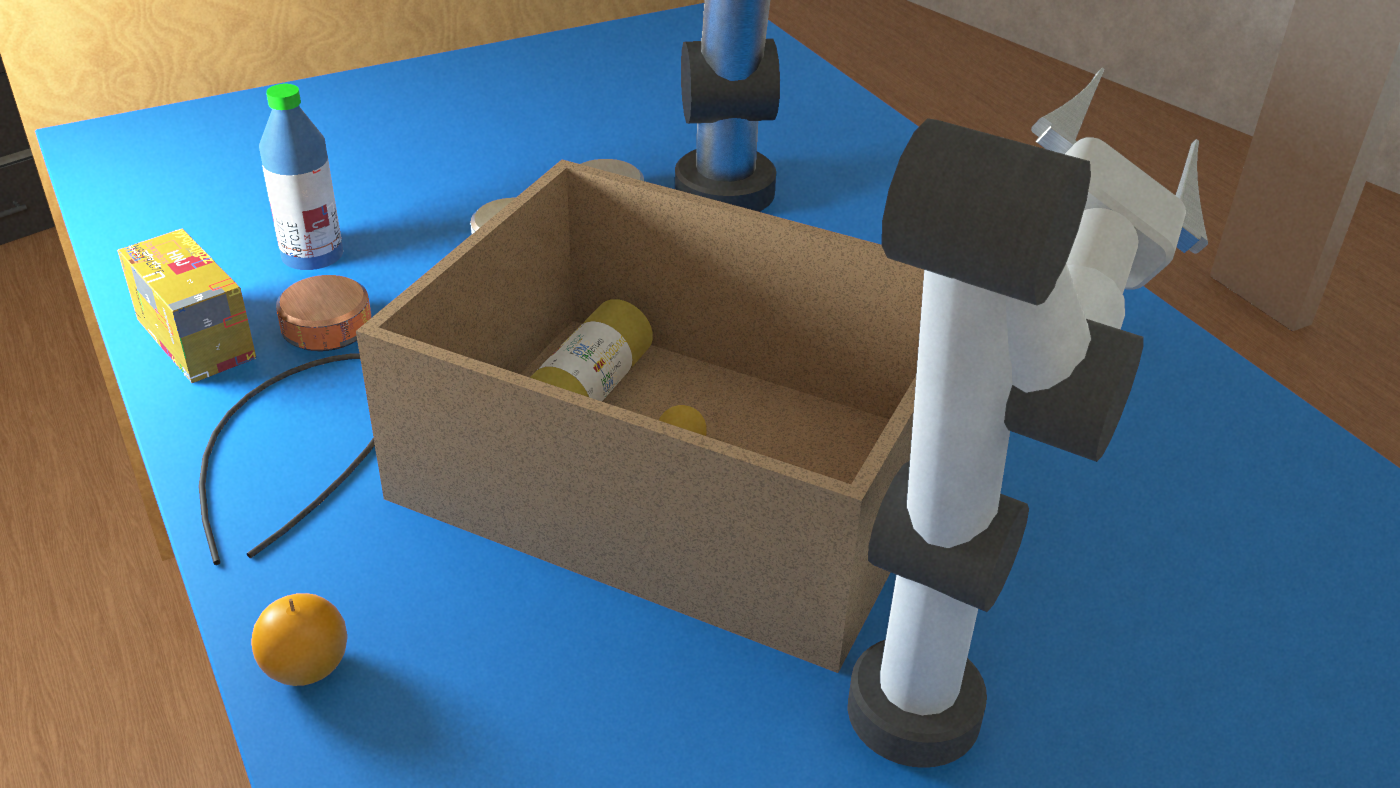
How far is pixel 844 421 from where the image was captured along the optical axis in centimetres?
118.7

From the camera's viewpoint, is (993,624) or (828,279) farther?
(828,279)

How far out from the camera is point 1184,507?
3.657 feet

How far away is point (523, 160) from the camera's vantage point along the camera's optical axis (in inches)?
61.10

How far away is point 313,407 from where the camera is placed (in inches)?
46.81

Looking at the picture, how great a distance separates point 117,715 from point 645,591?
1.116 meters

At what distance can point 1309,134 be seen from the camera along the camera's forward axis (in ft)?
7.898

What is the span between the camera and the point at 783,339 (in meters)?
1.194

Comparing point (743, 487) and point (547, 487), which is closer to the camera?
point (743, 487)

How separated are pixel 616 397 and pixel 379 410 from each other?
0.244 metres

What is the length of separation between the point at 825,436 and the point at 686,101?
44.3 centimetres

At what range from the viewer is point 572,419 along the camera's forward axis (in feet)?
3.087

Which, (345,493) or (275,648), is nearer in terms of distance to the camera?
(275,648)

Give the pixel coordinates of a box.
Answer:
(188, 304)

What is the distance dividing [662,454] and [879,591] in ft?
0.734

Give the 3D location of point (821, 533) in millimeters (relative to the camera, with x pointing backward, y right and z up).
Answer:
(-894, 81, -93)

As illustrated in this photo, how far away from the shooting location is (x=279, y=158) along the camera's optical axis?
1.282 metres

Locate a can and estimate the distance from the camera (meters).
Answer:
(323, 312), 1.243 meters

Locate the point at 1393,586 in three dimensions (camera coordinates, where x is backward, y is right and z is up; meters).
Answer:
(-1.049, 0.544, -0.151)
